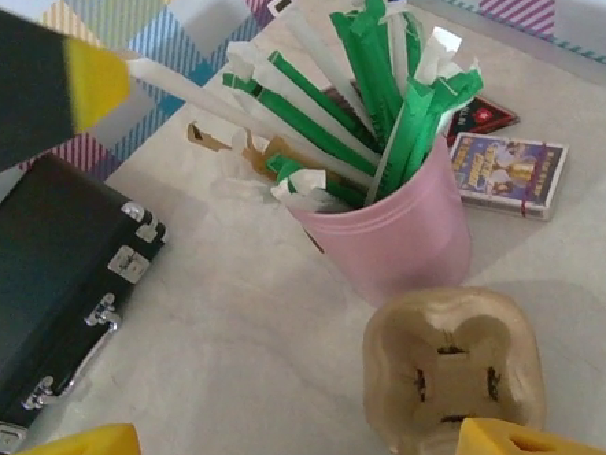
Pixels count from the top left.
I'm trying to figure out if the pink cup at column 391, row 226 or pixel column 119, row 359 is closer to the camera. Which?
pink cup at column 391, row 226
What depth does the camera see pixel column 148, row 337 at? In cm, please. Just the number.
51.3
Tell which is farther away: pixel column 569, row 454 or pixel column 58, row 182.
pixel column 58, row 182
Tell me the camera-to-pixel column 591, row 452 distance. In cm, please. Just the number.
7.5
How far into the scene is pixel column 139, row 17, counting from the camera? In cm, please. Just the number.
63.2
